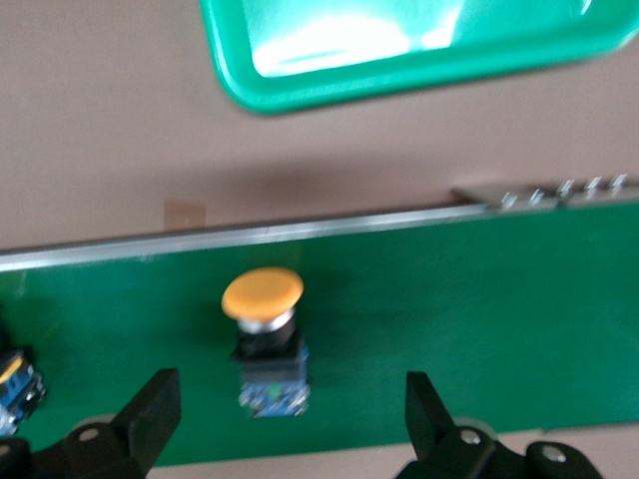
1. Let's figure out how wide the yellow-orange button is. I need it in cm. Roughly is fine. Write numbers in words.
Four centimetres
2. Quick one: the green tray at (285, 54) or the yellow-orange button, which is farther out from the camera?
The green tray
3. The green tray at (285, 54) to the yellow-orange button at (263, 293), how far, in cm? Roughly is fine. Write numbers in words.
Fifteen centimetres
